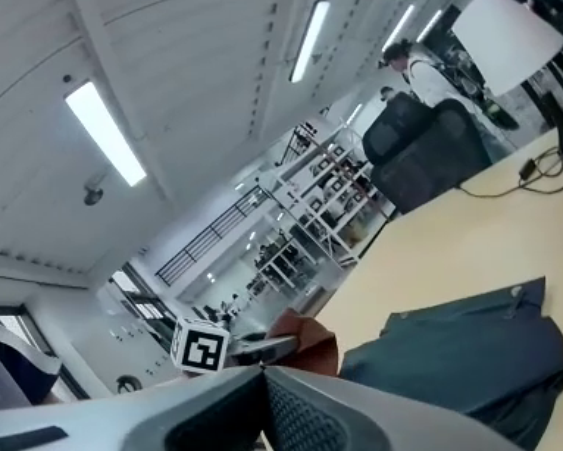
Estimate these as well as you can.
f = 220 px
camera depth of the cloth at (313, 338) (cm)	35
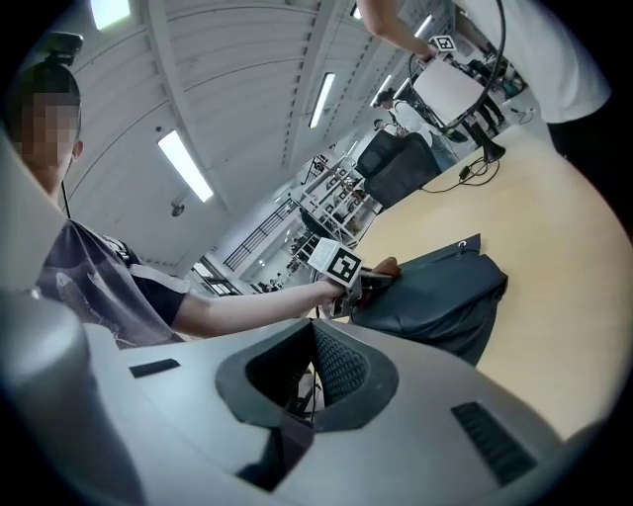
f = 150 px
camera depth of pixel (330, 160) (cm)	400
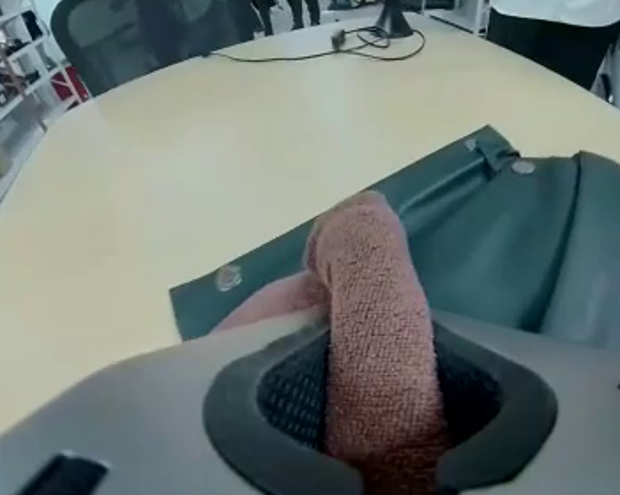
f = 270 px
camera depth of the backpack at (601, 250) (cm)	10
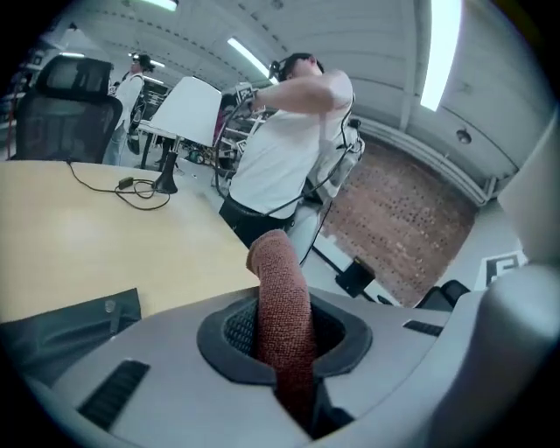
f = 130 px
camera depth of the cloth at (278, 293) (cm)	8
